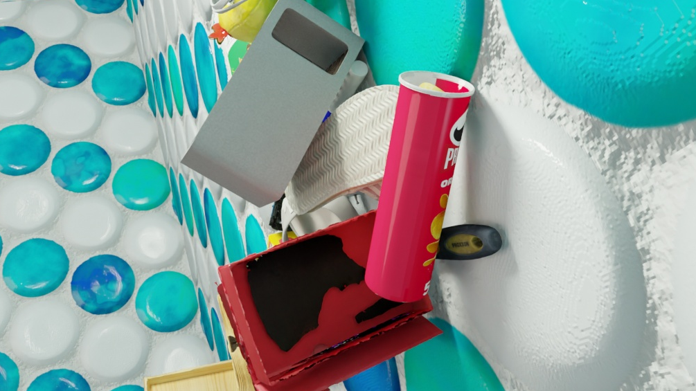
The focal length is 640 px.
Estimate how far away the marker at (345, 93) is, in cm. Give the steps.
Edges: (356, 60), (324, 120)
Real span parallel to the image plane ≈ 9.1 cm
Apparent span = √((356 - 324)² + (120 - 60)²) = 68 px
Depth = focal length × real span / apparent span = 640 × 9.1 / 68 = 85.6 cm
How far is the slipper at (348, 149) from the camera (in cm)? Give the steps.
Edges: (397, 86), (294, 213)
Real span parallel to the image plane ≈ 19.6 cm
Apparent span = √((397 - 294)² + (213 - 86)²) = 164 px
Depth = focal length × real span / apparent span = 640 × 19.6 / 164 = 76.5 cm
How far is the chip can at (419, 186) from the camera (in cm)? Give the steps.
Edges: (438, 73), (393, 301)
Real span parallel to the image plane ≈ 22.8 cm
Apparent span = √((438 - 393)² + (301 - 73)²) = 232 px
Depth = focal length × real span / apparent span = 640 × 22.8 / 232 = 62.9 cm
